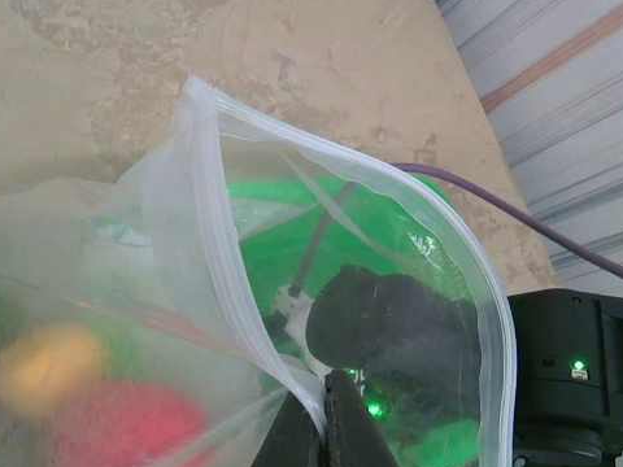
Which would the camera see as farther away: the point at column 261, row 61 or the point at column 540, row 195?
the point at column 540, row 195

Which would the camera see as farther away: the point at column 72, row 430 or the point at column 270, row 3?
the point at column 270, row 3

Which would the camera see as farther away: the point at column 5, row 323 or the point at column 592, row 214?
the point at column 592, row 214

